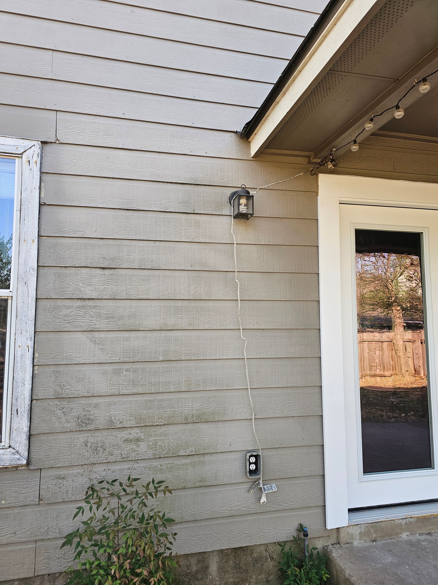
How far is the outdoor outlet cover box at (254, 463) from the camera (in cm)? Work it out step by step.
Endpoints: (253, 451), (253, 478)
Actual span ≈ 14.3 cm
Apparent span = 478 - 451 = 27 px
Focal length ≈ 350 px
Depth = focal length · actual span / apparent span = 350 · 14.3 / 27 = 185.4 cm
